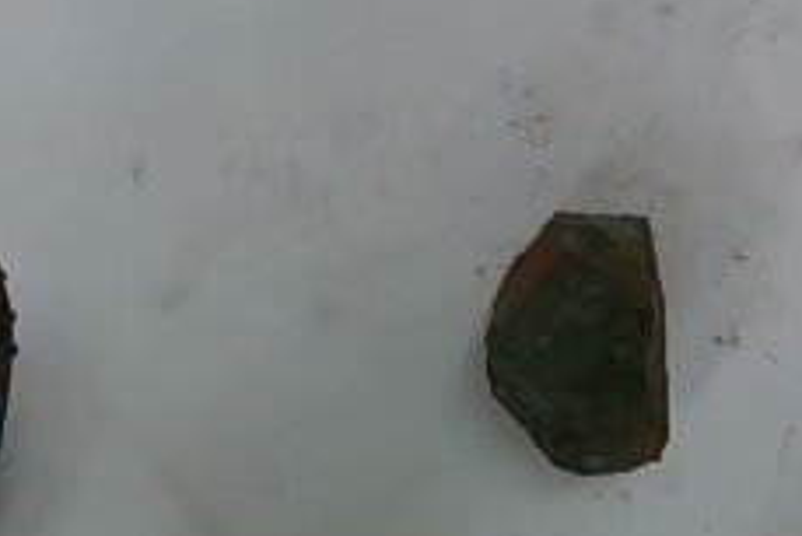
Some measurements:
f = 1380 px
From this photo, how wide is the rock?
1.8 centimetres
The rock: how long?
2.9 centimetres
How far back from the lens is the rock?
13.9 centimetres
